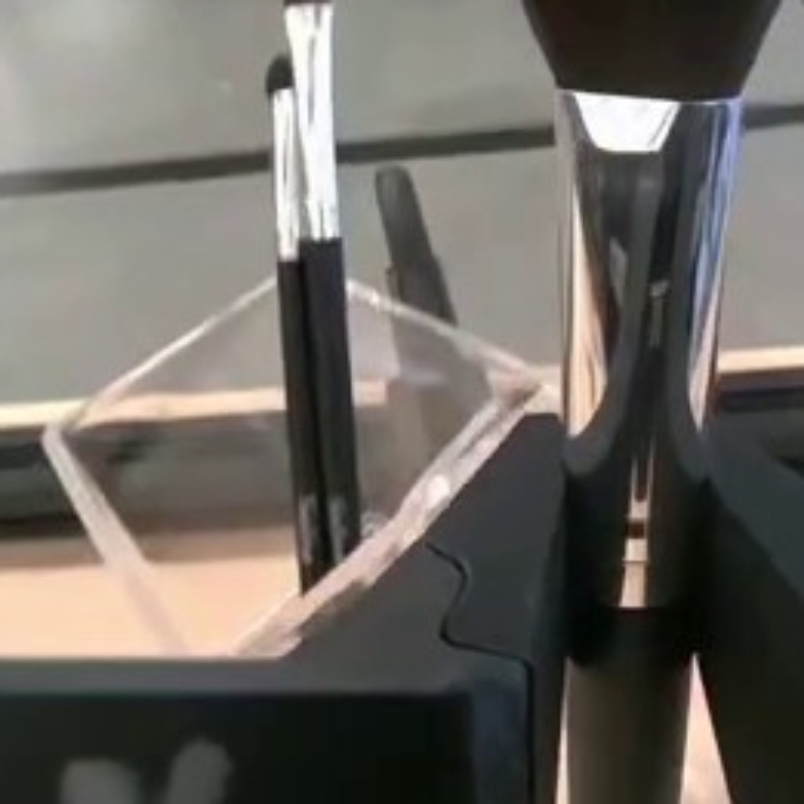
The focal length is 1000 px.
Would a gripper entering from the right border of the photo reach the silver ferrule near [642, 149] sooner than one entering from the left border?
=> yes
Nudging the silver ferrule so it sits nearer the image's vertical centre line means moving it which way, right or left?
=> left
